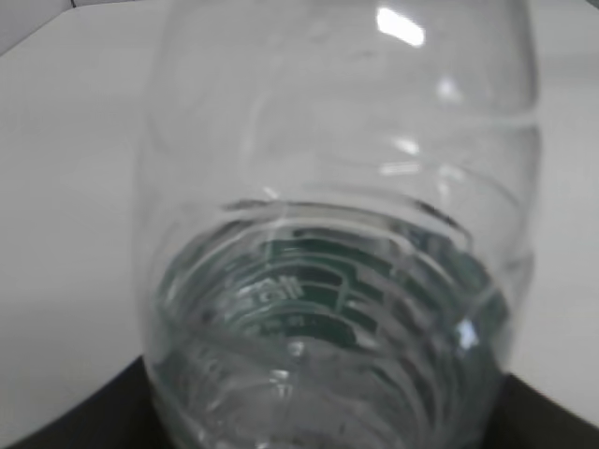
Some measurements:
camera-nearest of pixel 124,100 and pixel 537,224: Pixel 537,224.
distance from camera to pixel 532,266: 0.208 metres.
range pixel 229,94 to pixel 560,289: 0.268 metres.
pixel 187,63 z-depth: 0.416 metres.
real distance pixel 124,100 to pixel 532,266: 0.323 metres.
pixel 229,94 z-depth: 0.366 metres.
